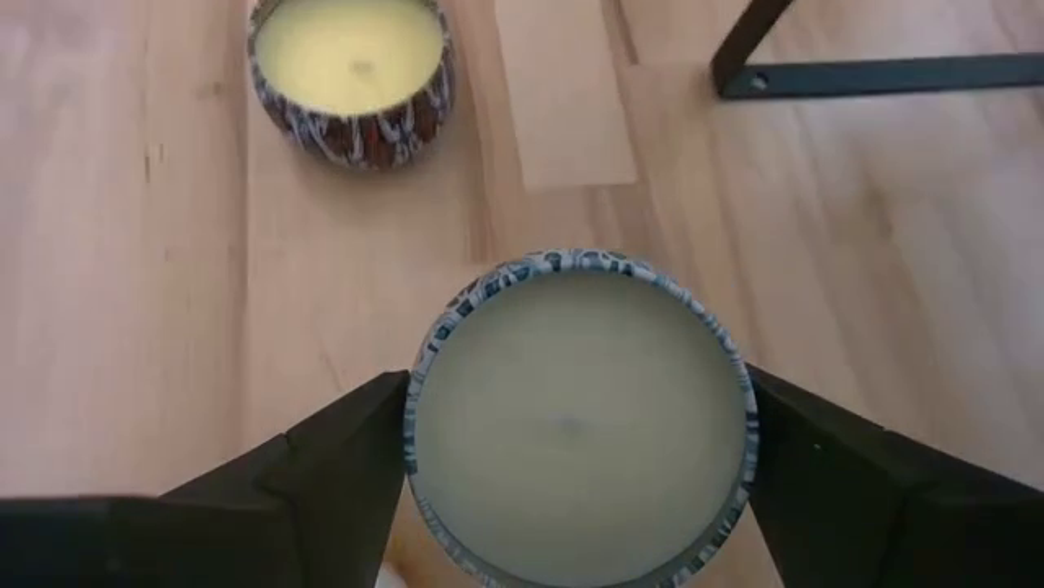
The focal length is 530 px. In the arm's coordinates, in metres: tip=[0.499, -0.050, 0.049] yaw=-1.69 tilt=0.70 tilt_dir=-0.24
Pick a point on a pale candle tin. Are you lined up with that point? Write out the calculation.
Pale candle tin: pixel (581, 415)
Going straight down, the gripper lands at: (568, 386)
Error right in the image ≈ -0.001 m
Error up in the image ≈ -0.008 m
Image right, in the arm's axes = (cos(yaw), sin(yaw)) = (cos(-1.69), sin(-1.69)) = (-0.119, -0.993)
Image up, in the arm's axes = (-sin(yaw), cos(yaw)) = (0.993, -0.119)
Move = error right * image right + error up * image up = -0.001 * (-0.119, -0.993) + (-0.008) * (0.993, -0.119) = (-0.008, 0.002) m
Target = tip + move = (0.499, -0.050) + (-0.008, 0.002) = (0.491, -0.048) m
Length of the move = sqrt((-0.008)^2 + 0.002^2) = 0.008 m
Lined up (within 0.02 m)? 0.008 < 0.02, so yes
